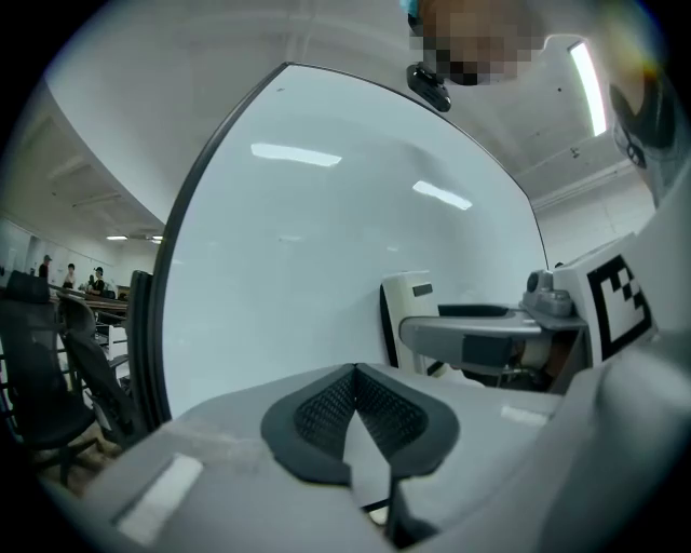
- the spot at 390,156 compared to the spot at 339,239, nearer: The spot at 339,239
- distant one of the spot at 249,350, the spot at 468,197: The spot at 468,197
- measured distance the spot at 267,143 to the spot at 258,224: 14.4 centimeters
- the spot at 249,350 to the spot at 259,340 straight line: 1.6 centimeters
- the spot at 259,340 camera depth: 16.3 centimeters
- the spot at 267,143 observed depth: 19.2 centimeters
